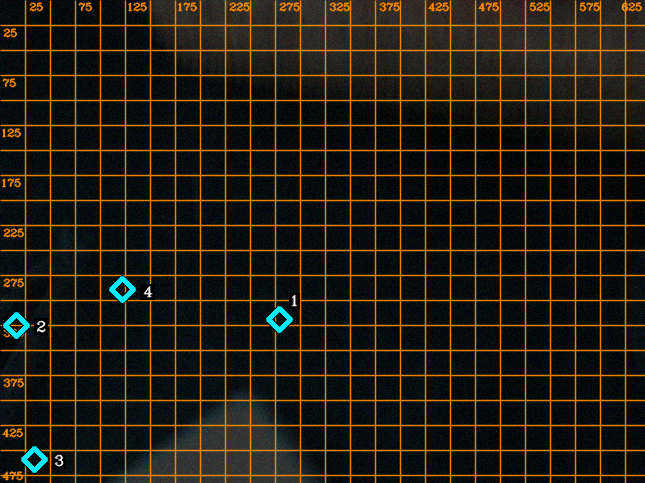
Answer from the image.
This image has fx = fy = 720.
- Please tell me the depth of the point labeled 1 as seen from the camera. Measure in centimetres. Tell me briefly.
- About 23 cm from the camera.
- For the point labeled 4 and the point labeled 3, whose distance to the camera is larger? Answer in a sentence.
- The more distant is the point labeled 4.
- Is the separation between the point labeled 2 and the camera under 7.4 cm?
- No.
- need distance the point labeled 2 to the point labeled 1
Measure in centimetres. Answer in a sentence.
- They're about 14 cm apart.
